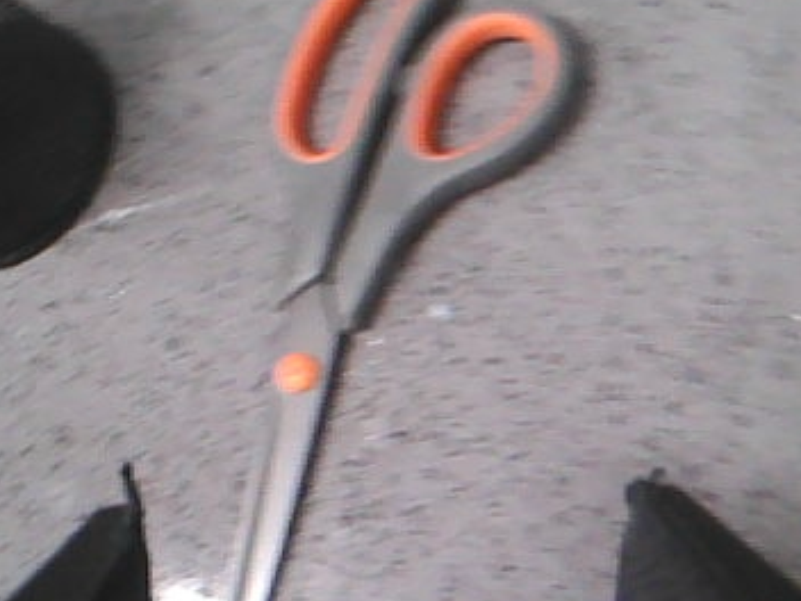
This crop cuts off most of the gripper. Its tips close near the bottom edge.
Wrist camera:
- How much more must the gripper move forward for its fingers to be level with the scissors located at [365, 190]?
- 0.174 metres more.
